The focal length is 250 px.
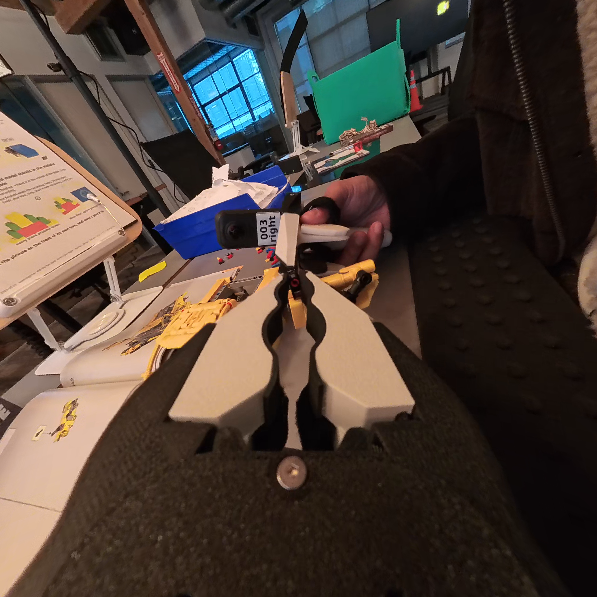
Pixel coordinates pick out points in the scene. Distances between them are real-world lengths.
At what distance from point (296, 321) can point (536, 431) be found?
0.137 meters

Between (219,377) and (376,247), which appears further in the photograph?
(376,247)

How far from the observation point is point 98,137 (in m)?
3.821

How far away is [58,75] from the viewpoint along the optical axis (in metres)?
3.447

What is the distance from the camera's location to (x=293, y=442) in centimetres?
18.7

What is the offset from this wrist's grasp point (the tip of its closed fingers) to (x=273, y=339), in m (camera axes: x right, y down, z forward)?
(-0.010, 0.031, -0.051)

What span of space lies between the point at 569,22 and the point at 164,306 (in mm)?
552

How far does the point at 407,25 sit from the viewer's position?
3980mm

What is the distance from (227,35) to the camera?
483.9 centimetres

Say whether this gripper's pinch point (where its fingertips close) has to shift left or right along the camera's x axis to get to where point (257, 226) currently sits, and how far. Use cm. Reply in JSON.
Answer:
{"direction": "left", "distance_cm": 5.0}

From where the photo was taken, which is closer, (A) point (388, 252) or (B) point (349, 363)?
(B) point (349, 363)

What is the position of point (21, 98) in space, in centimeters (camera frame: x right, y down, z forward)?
(-350.2, -253.4, 317.2)

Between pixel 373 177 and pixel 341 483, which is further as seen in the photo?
pixel 373 177

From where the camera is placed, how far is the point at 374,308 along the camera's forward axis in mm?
264

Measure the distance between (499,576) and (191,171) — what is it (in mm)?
1650

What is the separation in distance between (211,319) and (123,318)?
1.236 feet

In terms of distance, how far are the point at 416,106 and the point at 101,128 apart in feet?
17.155

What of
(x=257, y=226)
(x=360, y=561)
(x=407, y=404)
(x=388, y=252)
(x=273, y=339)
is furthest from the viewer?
(x=388, y=252)

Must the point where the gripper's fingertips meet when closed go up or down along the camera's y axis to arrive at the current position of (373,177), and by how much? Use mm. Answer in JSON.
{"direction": "up", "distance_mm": 118}

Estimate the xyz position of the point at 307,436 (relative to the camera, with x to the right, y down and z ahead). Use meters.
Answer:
(0.007, 0.102, 0.185)

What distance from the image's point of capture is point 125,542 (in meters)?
0.041

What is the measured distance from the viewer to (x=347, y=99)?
113.6 cm

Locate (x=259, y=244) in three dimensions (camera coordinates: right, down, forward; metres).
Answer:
(-0.049, -0.067, 0.313)

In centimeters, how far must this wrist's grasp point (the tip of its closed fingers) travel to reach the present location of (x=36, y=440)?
34.6

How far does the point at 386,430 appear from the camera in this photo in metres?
0.061

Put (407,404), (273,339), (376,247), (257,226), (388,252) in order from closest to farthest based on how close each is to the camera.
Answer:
(407,404) → (273,339) → (376,247) → (257,226) → (388,252)

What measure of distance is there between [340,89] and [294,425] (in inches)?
55.29
